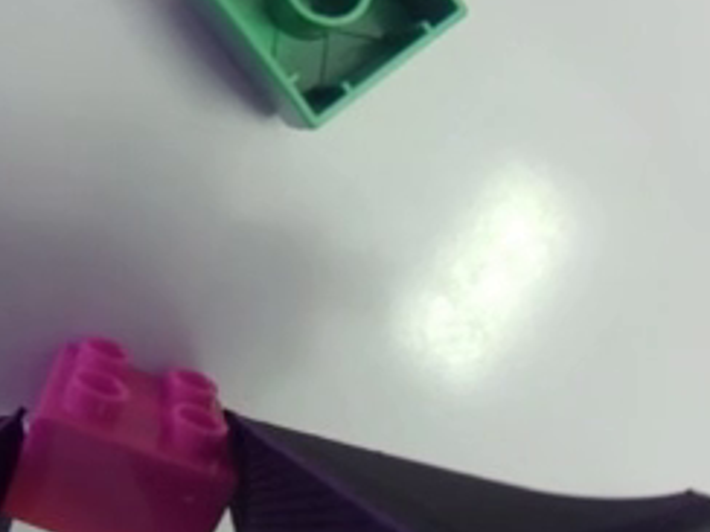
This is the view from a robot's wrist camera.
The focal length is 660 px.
Q1. Determine whether the spot at (272, 97) is positioned at a distance of less than 18 centimetres from the camera. (Y/N)
A1. Y

Q2. Which one is closer up, the magenta brick seen at (132, 446) or the spot at (644, 7)?
A2. the magenta brick seen at (132, 446)

Q3. How much is the distance from the spot at (106, 373) to the magenta brick seen at (132, 446)?
A3. 1.4 centimetres

Q4. Tell me how far into the scene the spot at (356, 312) sits, measured from the camera.
A4. 12.5 centimetres

Q5. How long would a straight line from the spot at (353, 399) to the spot at (484, 36) be?
A5. 7.4 centimetres

Q6. Checking: how far is the spot at (272, 97) from the spot at (356, 312)?
A6. 4.3 centimetres

